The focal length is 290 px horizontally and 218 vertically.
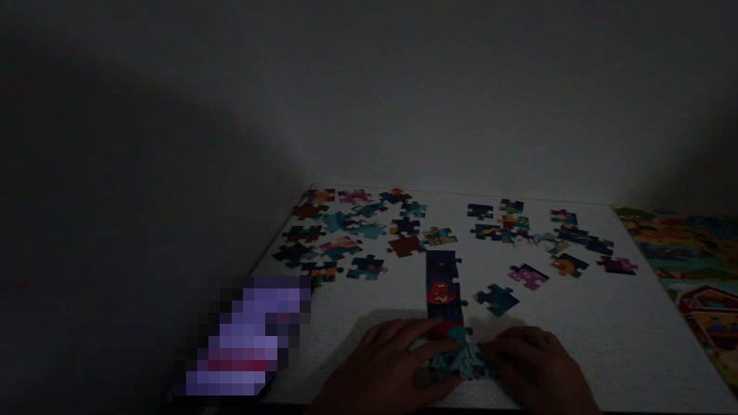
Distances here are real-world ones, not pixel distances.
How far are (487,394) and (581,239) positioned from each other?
357 millimetres

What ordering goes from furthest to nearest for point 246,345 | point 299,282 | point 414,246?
point 414,246 → point 299,282 → point 246,345

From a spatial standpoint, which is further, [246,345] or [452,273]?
[452,273]

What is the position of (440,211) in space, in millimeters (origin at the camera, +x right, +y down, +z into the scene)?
(128, 7, 513)

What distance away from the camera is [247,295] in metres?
0.34

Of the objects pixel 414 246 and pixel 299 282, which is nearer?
pixel 299 282

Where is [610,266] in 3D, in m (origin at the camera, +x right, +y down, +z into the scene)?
(0.366, 0.112, 0.355)

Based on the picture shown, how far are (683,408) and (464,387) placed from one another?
0.789ft

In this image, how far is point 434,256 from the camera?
1.354ft

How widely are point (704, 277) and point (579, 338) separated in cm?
28.3

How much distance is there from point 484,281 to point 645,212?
0.42 m

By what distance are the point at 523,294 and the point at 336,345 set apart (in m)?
0.25

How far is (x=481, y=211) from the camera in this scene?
19.84 inches

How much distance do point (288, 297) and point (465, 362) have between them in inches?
8.95

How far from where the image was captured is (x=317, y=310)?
0.35 m

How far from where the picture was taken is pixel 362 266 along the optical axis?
41.3 centimetres

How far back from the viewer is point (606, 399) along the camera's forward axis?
205 millimetres

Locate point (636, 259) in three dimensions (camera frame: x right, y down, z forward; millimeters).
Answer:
(424, 99, 362)

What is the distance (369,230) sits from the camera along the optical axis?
19.02 inches

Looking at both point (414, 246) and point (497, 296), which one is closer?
point (497, 296)

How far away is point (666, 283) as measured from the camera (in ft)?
1.02

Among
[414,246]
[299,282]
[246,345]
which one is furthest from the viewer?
[414,246]

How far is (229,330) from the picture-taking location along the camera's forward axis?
0.32 m
